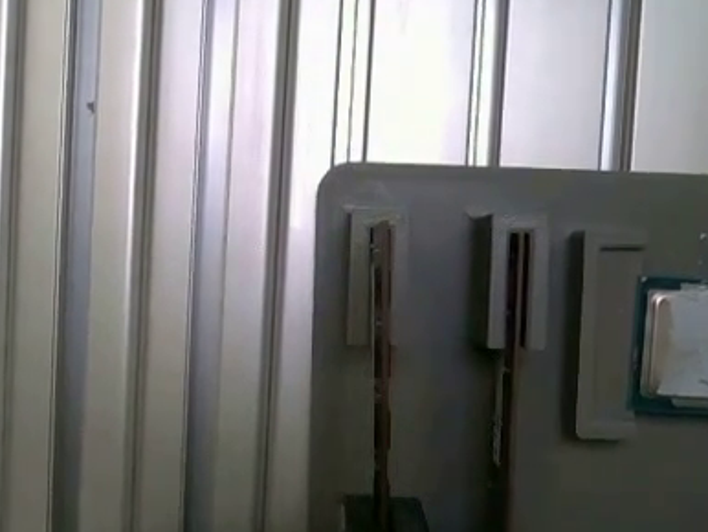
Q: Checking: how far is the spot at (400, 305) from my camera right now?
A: 19.8cm
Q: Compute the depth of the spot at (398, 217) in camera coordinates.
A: 19.9cm
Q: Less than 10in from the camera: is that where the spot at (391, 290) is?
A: Yep
